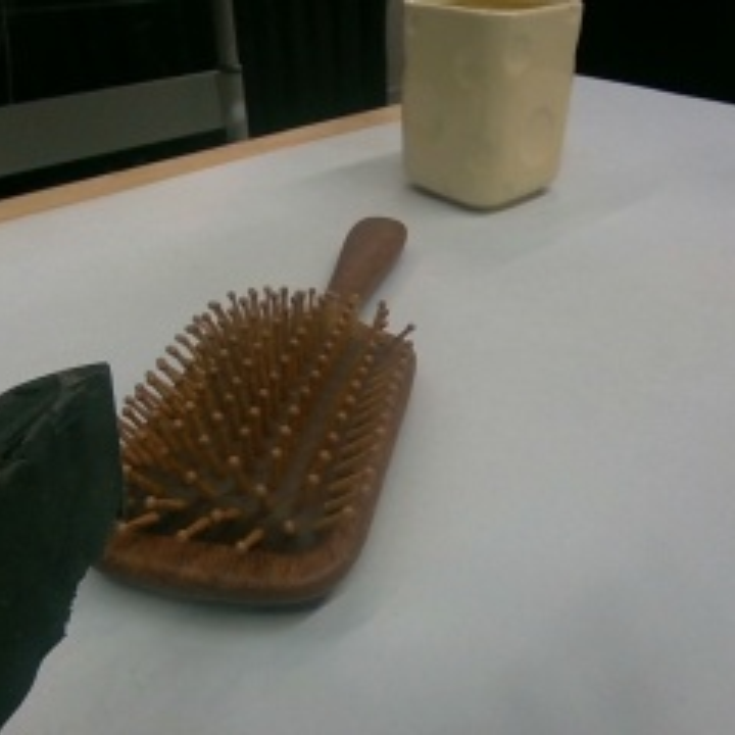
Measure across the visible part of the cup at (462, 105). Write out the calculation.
Physical size ≈ 9.8 cm
Endpoints: (402, 105), (568, 105)
Size in the image = 568 - 402 = 166 px
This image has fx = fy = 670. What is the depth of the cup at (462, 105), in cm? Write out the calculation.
Distance from the camera = focal length × physical size / size in the image = 670 × 9.8 / 166 = 39.6 cm
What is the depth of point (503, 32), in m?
0.34
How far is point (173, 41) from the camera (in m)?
1.89
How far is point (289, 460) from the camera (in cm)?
19.0
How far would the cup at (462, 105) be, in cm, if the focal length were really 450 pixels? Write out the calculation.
Distance from the camera = focal length × physical size / size in the image = 450 × 9.8 / 166 = 26.6 cm
